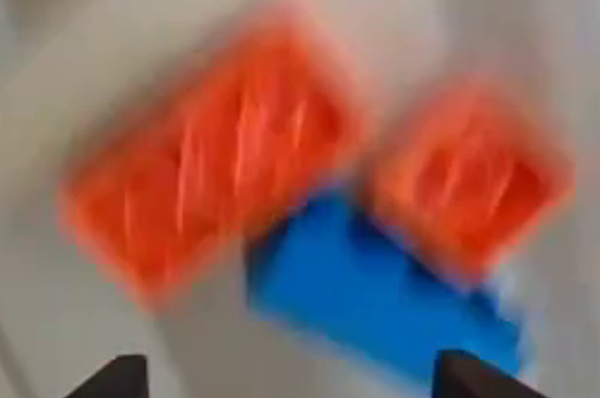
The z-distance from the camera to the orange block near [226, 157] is 169 millimeters.
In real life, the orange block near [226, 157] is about 68 millimeters long.
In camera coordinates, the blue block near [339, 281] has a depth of 175 millimeters.
